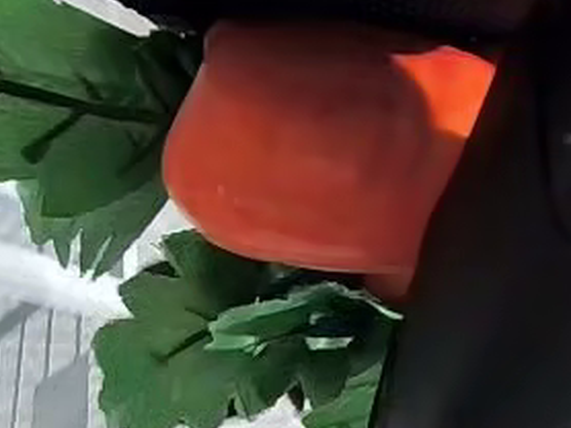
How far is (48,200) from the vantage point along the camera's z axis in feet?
0.39

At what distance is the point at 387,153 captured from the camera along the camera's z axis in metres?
0.08

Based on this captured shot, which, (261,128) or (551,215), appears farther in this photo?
(261,128)

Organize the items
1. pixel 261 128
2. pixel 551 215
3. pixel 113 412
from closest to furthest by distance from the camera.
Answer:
pixel 551 215 < pixel 261 128 < pixel 113 412

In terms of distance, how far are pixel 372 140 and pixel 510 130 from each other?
0.03 metres

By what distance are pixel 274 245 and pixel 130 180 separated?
0.117ft

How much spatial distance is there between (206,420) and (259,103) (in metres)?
0.06

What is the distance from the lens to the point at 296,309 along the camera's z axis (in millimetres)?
109

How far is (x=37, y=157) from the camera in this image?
0.12 m

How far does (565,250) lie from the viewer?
0.06m

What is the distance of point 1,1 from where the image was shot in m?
0.10

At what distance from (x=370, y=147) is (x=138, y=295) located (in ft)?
0.18

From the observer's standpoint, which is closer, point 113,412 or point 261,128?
point 261,128

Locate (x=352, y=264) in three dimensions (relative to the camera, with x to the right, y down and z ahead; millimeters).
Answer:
(10, 7, 90)

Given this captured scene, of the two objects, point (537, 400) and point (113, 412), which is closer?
point (537, 400)

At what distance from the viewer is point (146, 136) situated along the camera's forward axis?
11.3 centimetres

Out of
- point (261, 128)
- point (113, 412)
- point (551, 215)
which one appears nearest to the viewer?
point (551, 215)

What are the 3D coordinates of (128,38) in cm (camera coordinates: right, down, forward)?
(-2.7, -3.1, 11.4)

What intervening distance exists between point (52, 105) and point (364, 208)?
61 millimetres

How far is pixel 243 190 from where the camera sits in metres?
0.09

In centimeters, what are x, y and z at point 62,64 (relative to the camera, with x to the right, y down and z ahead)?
(-3.7, -2.5, 11.3)

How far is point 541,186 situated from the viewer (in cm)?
5.9

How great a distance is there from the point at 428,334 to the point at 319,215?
0.89 inches
